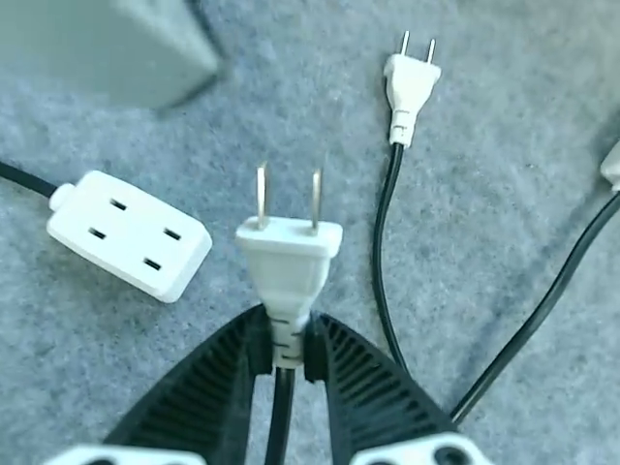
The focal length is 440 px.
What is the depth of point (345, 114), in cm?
19.1
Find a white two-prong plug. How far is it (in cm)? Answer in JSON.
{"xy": [289, 247], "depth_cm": 9.7}
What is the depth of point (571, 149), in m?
0.204
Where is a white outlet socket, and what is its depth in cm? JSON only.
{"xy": [128, 247], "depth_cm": 14.8}
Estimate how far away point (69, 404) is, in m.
0.151
